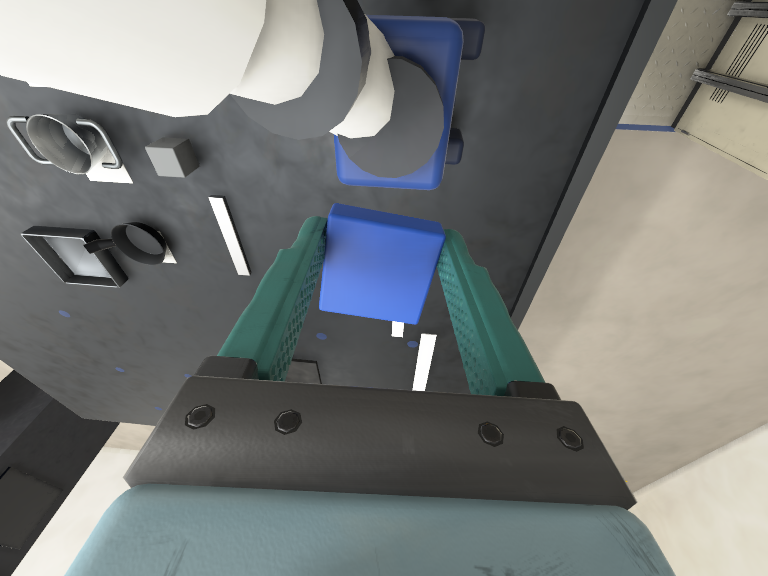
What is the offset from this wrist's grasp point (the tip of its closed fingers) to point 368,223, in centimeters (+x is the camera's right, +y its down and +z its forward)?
(-0.7, -0.3, -2.3)

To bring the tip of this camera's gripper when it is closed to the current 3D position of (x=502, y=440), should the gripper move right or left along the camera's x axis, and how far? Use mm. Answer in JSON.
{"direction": "right", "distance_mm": 22}

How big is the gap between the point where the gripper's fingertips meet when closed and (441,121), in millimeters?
205

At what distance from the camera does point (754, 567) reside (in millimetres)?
2415

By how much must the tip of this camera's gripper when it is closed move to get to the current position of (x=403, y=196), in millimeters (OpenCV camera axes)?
(37, -145, 422)

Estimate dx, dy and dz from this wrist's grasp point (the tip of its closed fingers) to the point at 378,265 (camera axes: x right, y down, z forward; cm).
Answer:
(-0.2, 1.6, -1.1)

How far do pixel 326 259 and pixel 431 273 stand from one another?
5.3 centimetres

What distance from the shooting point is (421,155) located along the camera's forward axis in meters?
0.332

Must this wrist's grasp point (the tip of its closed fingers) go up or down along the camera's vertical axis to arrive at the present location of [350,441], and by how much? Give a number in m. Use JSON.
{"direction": "down", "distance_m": 0.053}

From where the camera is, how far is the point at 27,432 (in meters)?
2.111

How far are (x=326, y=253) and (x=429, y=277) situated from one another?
53 millimetres

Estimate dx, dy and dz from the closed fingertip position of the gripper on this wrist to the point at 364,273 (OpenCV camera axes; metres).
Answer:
(-0.009, 0.019, -0.009)

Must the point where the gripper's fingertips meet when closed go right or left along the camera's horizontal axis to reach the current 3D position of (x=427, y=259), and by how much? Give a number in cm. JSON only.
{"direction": "right", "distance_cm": 2.2}

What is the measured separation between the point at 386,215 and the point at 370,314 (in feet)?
0.177

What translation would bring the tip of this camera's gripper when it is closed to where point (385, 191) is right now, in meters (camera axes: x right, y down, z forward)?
(0.003, -0.153, 0.418)

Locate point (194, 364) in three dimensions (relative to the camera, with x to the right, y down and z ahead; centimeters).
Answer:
(-64.9, 26.2, 107.4)

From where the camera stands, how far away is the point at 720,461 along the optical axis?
2.721 m

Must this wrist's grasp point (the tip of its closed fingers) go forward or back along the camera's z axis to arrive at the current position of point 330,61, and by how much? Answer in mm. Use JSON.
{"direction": "forward", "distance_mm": 57}

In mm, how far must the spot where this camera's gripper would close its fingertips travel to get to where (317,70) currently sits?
151

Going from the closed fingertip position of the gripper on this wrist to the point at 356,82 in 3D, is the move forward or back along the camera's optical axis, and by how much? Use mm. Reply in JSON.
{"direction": "forward", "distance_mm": 65}
